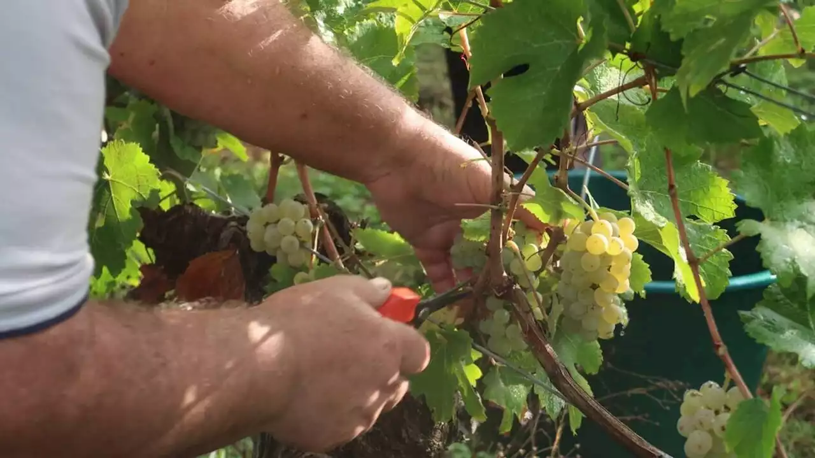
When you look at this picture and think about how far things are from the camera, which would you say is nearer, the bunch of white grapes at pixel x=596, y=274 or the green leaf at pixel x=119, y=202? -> the bunch of white grapes
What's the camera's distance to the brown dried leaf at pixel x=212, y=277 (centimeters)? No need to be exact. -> 124 centimeters
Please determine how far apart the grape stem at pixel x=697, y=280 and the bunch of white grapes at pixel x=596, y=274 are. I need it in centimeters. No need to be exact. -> 11 centimeters
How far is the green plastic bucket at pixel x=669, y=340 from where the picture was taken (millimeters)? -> 1430 millimeters
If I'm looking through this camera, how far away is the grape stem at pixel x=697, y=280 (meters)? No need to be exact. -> 0.91 meters
